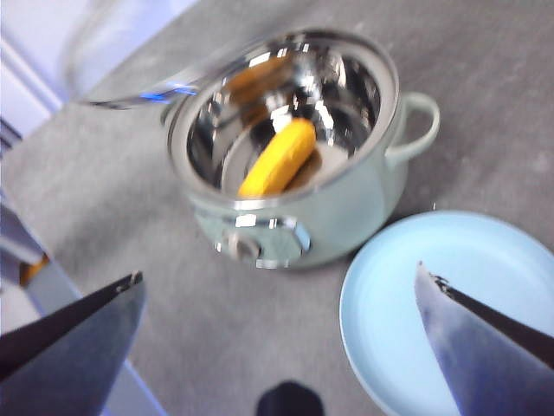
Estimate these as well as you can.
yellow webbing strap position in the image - yellow webbing strap not visible
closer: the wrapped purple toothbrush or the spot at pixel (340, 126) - not in frame
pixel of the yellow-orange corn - (280, 159)
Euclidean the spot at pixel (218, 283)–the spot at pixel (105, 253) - 7.0in
